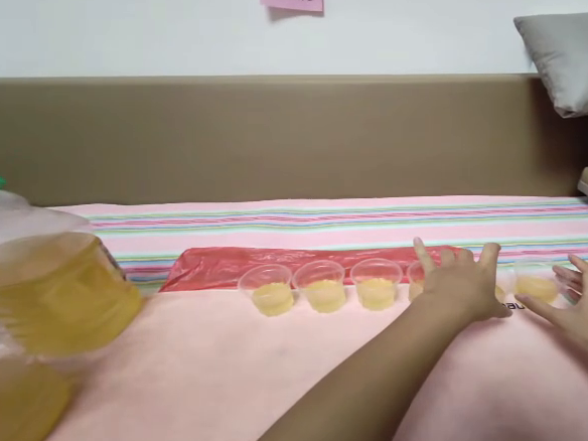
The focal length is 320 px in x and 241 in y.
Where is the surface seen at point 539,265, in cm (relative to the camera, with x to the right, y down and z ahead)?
(33.6, 8.8, 39.0)

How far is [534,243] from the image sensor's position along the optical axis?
51.0 centimetres

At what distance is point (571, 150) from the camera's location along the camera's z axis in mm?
609

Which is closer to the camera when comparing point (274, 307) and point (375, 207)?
point (274, 307)

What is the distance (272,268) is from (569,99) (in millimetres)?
608

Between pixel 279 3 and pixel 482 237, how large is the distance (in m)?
0.80

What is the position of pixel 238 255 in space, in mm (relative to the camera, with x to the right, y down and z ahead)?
(-86, 76, 606)

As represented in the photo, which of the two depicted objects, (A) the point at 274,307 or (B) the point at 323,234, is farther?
(B) the point at 323,234

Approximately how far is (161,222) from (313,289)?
45.3 centimetres

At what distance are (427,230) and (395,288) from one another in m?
0.20

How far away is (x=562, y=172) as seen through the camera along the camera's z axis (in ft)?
2.10

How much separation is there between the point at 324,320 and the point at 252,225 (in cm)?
31.6

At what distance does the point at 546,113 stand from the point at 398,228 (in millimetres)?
495

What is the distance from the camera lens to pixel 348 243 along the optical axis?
59.1 cm

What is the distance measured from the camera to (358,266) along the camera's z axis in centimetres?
44.3

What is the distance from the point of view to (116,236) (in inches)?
29.41

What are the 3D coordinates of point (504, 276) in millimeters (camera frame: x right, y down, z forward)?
(279, 104, 390)

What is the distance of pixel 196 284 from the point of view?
572 millimetres

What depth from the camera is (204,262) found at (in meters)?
0.60

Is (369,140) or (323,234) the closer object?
(323,234)

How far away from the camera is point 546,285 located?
386mm
